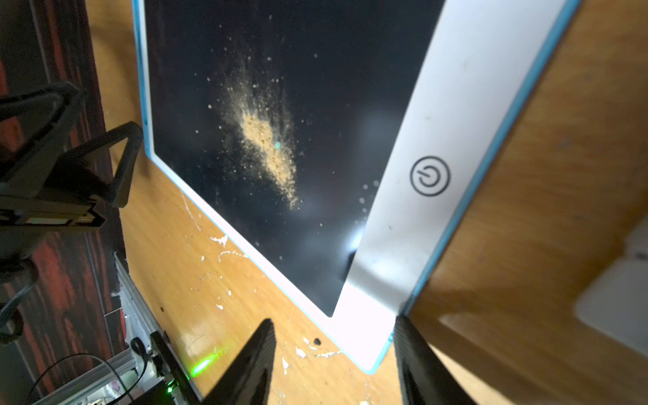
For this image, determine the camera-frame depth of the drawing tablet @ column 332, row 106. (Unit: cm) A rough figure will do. 10 centimeters
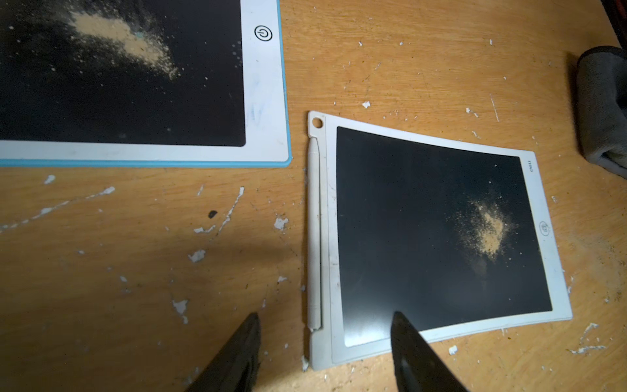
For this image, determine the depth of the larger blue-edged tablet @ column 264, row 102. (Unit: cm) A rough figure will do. 15 centimeters
